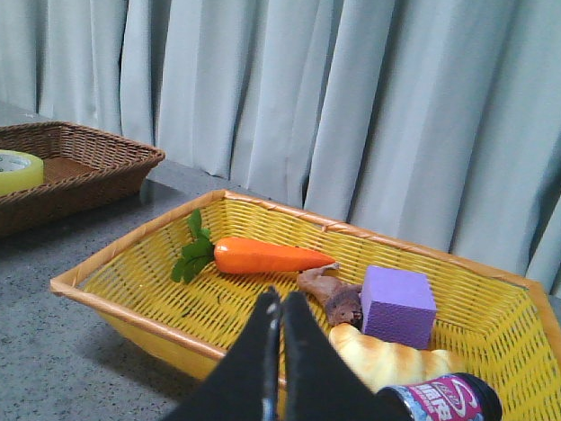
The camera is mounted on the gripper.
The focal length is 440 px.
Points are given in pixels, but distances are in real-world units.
Could you work out the distance between point (96, 353) and point (409, 90)? A rough figure will do. -> 520mm
Compare the depth of point (232, 304) and point (409, 90); which is closer to the camera? -> point (232, 304)
Does point (96, 353) lie farther from the camera than point (160, 54)? Return a boolean. -> false
depth from camera for point (19, 97)
A rough figure will do. -> 1061mm
Say the depth of point (390, 181). A rough figure will do. -> 681mm
